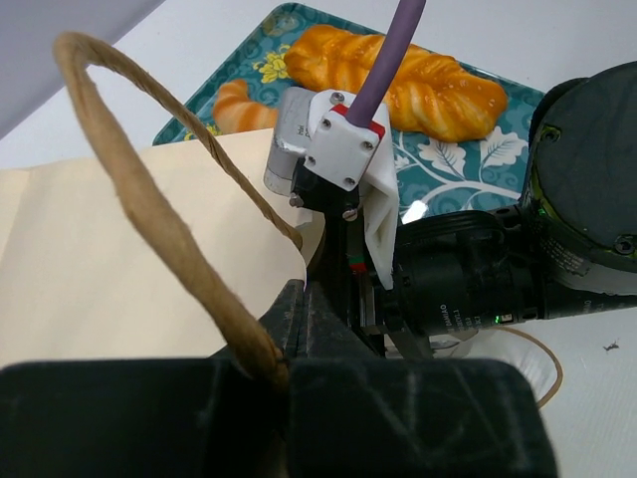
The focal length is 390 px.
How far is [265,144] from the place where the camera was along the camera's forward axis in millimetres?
239

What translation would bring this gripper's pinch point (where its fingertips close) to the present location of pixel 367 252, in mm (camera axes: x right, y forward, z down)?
(26, 18, -13)

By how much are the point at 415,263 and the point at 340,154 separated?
0.076 m

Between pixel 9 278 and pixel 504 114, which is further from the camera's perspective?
pixel 504 114

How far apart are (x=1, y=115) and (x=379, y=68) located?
507 mm

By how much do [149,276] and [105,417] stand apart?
0.258 meters

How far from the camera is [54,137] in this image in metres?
0.433

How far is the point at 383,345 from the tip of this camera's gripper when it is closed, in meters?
0.051

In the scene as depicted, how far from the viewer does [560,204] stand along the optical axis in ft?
0.345

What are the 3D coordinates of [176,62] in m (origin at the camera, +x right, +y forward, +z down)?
(-0.176, 0.469, -0.221)

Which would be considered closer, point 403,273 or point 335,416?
point 335,416

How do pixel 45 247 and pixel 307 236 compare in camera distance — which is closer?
pixel 307 236

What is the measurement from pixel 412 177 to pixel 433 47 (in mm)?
187

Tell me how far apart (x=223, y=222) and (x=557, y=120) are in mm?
190

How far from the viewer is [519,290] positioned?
0.545 feet

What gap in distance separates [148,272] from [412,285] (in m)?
0.188

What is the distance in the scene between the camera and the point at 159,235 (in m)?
0.058

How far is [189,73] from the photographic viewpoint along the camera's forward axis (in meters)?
0.460

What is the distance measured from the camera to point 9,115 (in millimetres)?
440

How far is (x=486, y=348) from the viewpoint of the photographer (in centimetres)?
31.6

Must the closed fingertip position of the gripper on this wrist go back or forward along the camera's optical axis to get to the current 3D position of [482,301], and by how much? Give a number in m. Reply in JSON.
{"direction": "forward", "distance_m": 0.021}

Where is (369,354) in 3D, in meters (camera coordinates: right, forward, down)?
(0.010, 0.080, 0.022)

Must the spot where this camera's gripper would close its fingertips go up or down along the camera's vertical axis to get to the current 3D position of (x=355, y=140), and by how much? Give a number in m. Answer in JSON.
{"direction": "up", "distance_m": 0.048}

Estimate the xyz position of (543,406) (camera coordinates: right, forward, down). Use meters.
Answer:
(0.171, 0.296, 0.125)

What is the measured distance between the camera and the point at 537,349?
1.029ft

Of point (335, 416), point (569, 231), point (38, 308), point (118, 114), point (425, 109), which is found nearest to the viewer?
point (335, 416)

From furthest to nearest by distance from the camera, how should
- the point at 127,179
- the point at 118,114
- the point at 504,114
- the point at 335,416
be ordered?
the point at 118,114, the point at 504,114, the point at 127,179, the point at 335,416
